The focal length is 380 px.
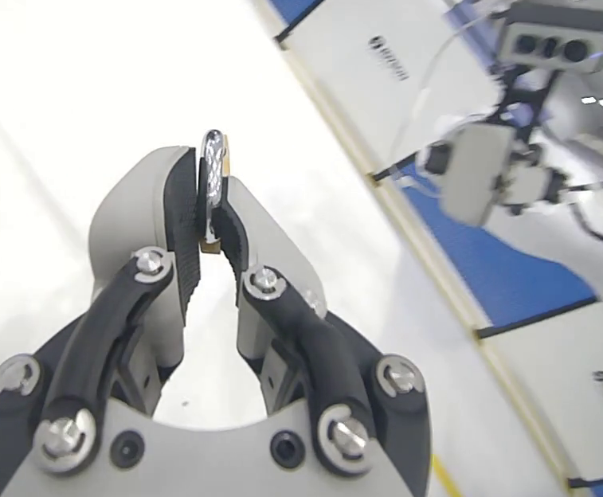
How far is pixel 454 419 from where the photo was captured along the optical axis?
97.85 inches

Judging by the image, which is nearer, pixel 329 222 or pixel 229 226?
pixel 229 226

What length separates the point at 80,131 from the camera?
0.787 feet

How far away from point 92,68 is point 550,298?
3.591 m

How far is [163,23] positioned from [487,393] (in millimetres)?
3355

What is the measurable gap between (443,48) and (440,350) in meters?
2.015

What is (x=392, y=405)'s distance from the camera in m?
0.081

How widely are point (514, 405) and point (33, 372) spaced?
408.5 cm

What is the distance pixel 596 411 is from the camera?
3409 millimetres

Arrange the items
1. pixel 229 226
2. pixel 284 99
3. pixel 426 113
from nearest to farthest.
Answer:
pixel 229 226 → pixel 284 99 → pixel 426 113

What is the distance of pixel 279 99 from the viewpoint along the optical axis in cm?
58.2

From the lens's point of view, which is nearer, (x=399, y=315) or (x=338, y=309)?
(x=338, y=309)

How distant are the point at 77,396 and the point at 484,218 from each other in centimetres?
23.5

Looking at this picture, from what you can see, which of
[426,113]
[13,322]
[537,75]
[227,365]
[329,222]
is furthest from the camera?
[426,113]

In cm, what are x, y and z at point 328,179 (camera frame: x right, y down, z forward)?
(4.3, -10.8, 61.5)

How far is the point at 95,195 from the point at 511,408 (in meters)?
3.858

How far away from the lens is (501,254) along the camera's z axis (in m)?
3.203

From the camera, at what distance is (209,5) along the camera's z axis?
20.12 inches

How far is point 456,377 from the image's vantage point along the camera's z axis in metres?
2.802

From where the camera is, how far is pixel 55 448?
0.055 metres

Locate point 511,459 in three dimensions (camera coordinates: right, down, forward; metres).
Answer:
(1.374, 1.384, 2.985)

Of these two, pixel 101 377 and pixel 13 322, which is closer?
pixel 101 377

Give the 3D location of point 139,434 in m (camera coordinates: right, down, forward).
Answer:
(-0.026, 0.031, 0.063)
